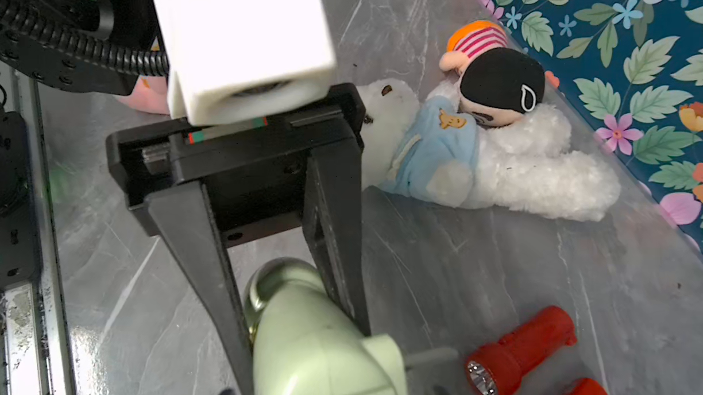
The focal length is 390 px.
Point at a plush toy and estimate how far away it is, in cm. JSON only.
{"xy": [443, 160], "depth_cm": 37.3}
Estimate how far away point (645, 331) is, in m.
0.436
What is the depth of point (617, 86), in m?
0.559
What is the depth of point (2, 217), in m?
0.387
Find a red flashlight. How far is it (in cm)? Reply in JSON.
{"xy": [497, 368], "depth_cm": 35.3}
